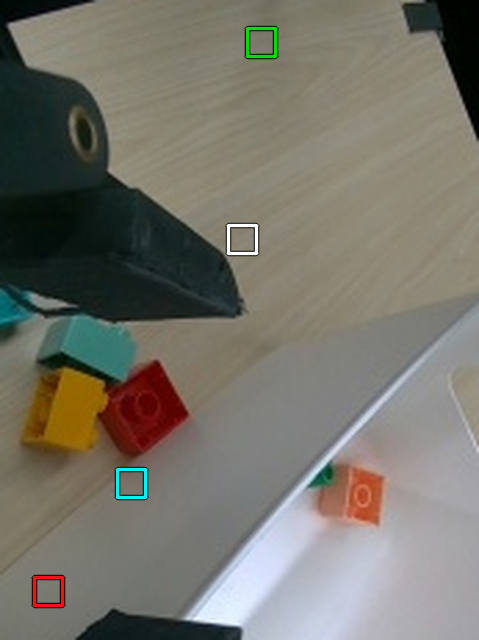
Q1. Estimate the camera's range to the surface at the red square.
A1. Maybe 187 mm.

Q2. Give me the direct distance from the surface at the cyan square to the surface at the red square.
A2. 61 mm

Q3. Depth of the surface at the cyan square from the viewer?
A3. I'd say 241 mm.

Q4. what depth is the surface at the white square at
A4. 355 mm or so.

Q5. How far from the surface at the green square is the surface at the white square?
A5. About 126 mm, straight-line.

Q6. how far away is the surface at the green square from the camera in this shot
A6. Around 392 mm.

